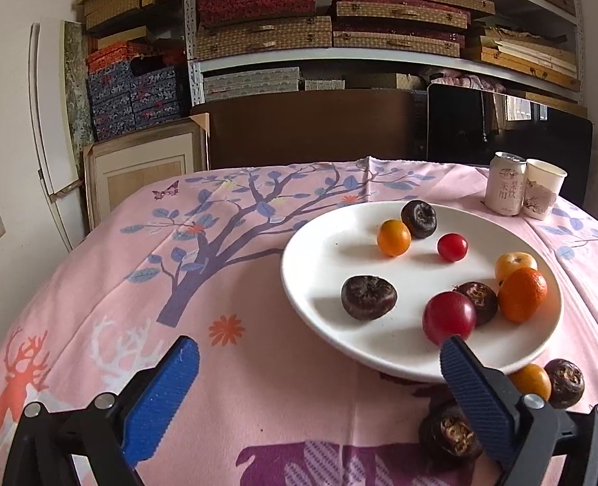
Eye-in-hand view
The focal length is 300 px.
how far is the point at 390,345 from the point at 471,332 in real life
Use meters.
0.068 m
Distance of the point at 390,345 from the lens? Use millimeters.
194 mm
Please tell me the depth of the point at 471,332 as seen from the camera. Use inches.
7.6 in
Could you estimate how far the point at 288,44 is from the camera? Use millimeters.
953 mm
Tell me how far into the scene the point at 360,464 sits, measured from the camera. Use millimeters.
131 mm
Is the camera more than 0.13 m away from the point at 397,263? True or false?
true
